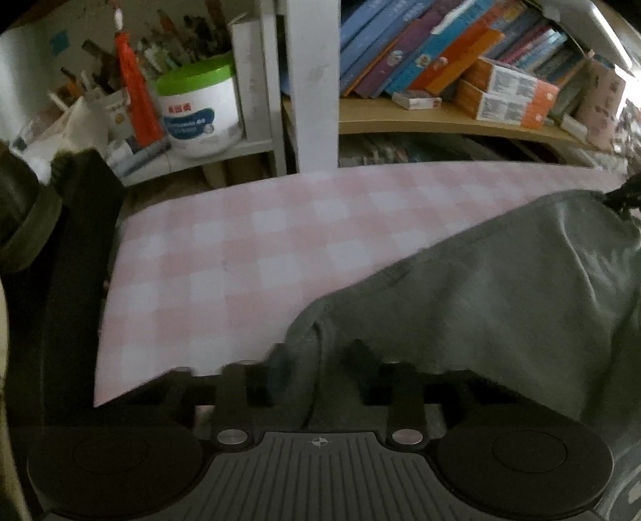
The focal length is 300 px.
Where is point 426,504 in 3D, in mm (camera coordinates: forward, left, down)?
(39, -18, 40)

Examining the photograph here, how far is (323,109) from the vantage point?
24.1 cm

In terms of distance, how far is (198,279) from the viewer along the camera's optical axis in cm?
19.7

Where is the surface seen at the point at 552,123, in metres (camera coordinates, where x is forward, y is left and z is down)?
(0.351, -0.401, -0.267)

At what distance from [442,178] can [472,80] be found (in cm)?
15.5

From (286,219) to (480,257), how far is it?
5.88 inches

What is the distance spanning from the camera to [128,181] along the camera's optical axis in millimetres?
277

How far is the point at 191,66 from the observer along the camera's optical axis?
0.24 metres

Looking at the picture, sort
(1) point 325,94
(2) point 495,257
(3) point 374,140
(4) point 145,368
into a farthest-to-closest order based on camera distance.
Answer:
(3) point 374,140
(1) point 325,94
(2) point 495,257
(4) point 145,368

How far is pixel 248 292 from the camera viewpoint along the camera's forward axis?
0.19 meters

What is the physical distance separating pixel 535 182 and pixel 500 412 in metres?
0.36

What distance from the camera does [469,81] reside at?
0.28 metres

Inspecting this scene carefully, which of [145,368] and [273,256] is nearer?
[145,368]

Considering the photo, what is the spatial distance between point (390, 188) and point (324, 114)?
0.09 meters

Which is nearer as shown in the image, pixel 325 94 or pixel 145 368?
pixel 145 368

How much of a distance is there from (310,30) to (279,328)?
0.745ft

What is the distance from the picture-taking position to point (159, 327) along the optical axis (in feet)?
0.57

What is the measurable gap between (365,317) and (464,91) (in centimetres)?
32.4

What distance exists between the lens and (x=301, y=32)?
0.18 metres

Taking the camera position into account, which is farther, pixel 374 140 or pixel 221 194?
pixel 374 140

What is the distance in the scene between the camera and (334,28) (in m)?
0.18

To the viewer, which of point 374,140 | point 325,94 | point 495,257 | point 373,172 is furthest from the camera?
point 374,140

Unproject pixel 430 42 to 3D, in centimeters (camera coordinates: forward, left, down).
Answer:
(26.2, -13.2, -28.3)
